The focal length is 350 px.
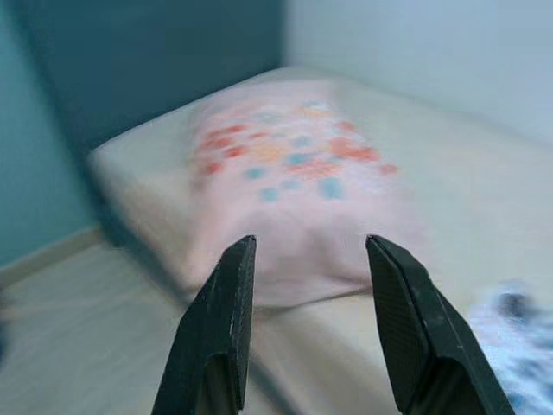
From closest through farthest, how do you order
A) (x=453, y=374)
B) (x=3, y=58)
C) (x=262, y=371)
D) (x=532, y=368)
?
(x=453, y=374) < (x=532, y=368) < (x=262, y=371) < (x=3, y=58)

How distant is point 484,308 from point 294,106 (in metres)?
0.487

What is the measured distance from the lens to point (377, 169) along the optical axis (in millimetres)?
584

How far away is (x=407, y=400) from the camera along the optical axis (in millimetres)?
78

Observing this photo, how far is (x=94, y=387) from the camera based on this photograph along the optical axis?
0.855 metres

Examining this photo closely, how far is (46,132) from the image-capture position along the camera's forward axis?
97.1 centimetres

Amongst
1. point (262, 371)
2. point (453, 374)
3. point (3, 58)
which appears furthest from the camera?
point (3, 58)

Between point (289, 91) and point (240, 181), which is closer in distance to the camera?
point (240, 181)

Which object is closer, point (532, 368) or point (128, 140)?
point (532, 368)

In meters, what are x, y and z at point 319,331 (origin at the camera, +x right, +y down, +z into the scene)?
(0.064, 0.197, 0.535)

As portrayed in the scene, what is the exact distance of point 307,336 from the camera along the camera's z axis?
55.3cm

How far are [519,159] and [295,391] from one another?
76.8 centimetres

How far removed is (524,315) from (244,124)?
21.28 inches

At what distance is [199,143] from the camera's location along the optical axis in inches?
30.03

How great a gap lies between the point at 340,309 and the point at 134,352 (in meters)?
0.651

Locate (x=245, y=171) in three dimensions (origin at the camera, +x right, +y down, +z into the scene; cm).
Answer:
(-4.9, -4.9, 54.8)

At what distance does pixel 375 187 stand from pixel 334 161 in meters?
0.075

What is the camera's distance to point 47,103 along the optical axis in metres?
0.940

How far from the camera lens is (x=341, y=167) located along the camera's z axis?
0.548 meters

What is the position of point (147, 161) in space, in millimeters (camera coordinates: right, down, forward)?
(-333, -106, 893)

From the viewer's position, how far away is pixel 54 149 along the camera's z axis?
3.309 ft

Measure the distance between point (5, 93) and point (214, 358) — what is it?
108.4 cm

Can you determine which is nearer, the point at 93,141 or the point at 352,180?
the point at 352,180
